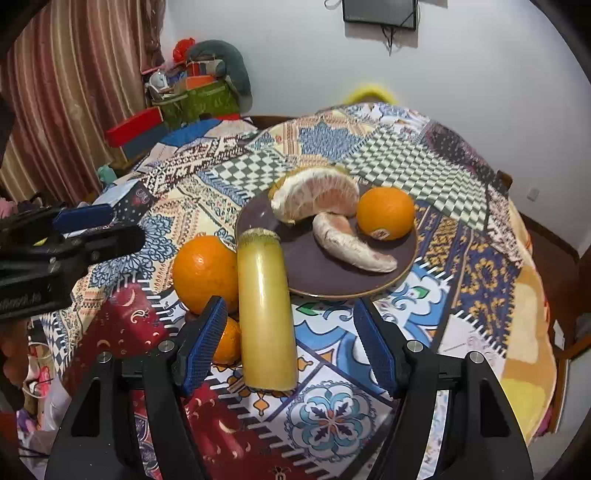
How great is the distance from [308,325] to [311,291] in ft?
0.090

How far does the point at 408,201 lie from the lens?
0.671 ft

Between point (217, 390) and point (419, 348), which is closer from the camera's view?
point (419, 348)

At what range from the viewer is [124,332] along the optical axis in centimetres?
16.0

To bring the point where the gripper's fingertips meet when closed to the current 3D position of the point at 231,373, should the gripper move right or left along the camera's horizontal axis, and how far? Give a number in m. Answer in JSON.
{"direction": "left", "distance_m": 0.044}

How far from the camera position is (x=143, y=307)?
18.2 centimetres

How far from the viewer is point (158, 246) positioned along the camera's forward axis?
9.04 inches

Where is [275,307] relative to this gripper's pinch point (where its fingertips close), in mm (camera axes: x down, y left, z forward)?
(4, 10, 14)

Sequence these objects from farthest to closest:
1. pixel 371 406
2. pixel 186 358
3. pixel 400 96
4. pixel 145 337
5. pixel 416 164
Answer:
pixel 400 96 > pixel 416 164 > pixel 145 337 > pixel 371 406 > pixel 186 358

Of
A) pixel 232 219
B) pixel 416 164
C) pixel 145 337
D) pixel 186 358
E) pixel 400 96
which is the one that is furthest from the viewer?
pixel 400 96

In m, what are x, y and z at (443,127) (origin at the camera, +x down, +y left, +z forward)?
(-0.306, -0.402, 0.435)

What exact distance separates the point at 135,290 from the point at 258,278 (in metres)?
0.137

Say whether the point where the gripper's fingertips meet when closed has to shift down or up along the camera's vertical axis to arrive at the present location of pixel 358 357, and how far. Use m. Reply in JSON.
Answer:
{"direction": "down", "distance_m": 0.046}

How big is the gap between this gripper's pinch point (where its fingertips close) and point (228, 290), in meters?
0.051

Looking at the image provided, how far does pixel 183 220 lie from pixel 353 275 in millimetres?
203

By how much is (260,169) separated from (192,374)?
32.4 cm

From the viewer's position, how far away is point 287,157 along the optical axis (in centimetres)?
37.1

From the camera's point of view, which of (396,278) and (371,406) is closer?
(371,406)

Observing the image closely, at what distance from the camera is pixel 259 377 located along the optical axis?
123 millimetres

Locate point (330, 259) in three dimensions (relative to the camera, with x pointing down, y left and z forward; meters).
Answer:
(0.014, -0.039, 0.215)

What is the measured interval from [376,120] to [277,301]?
0.475 metres

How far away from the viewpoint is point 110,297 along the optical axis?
17.2 cm

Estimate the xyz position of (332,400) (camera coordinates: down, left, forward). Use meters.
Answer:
(0.106, -0.030, 0.128)

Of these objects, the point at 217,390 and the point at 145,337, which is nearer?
the point at 217,390

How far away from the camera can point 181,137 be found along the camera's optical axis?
83.6cm

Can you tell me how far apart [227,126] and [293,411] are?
102.9cm

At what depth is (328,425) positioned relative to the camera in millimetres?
115
